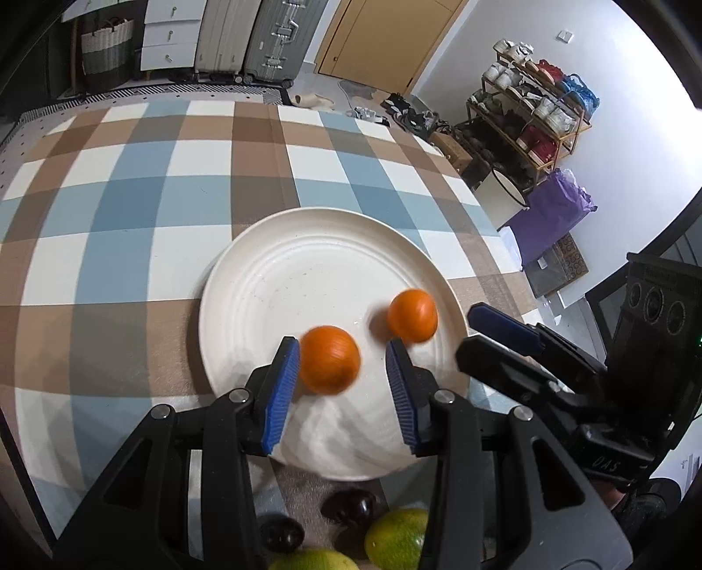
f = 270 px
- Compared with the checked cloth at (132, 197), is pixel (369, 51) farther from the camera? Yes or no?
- yes
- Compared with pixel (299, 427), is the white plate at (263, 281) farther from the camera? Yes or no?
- yes
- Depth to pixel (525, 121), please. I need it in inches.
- approximately 42.7 in
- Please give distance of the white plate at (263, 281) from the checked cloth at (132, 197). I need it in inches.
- approximately 5.8 in
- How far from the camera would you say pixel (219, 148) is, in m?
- approximately 0.243 m
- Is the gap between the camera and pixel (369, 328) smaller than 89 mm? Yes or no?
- no
